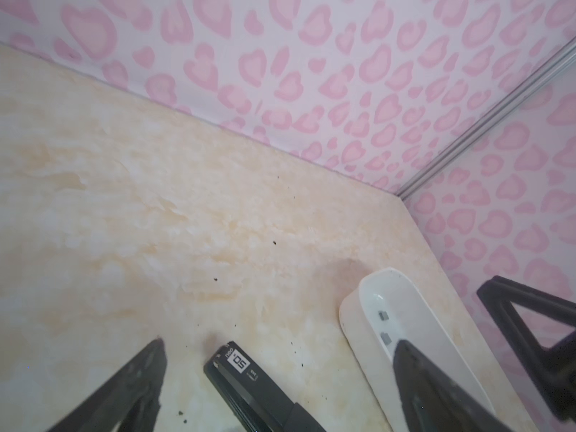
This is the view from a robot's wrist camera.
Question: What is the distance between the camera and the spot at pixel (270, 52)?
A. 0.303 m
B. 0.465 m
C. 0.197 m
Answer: B. 0.465 m

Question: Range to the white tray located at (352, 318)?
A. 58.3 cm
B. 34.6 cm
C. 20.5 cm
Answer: B. 34.6 cm

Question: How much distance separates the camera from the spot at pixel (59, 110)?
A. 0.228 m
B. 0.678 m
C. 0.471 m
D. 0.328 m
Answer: D. 0.328 m

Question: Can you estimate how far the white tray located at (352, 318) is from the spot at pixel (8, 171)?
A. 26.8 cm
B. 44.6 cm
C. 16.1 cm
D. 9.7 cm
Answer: B. 44.6 cm

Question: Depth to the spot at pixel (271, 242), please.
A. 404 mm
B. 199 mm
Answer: A. 404 mm

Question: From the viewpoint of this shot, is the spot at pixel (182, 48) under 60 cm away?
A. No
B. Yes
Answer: B. Yes

